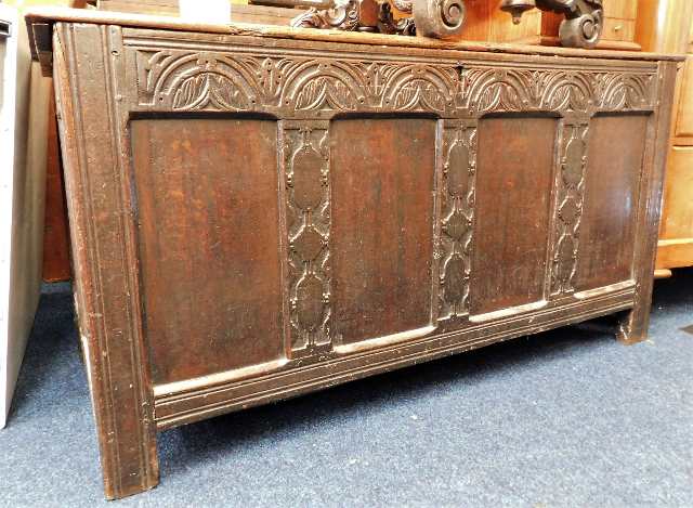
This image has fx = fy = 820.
Is pixel column 645, row 271 out past 4 m from the camera? True or false?
Answer:
false
Is the carved vertical muntin at column 306, row 233 out past 3 m from the camera? True or false?
Answer:
false
Is the oak coffer at column 337, row 205 out past 3 m from the camera? True or false?
Answer:
false
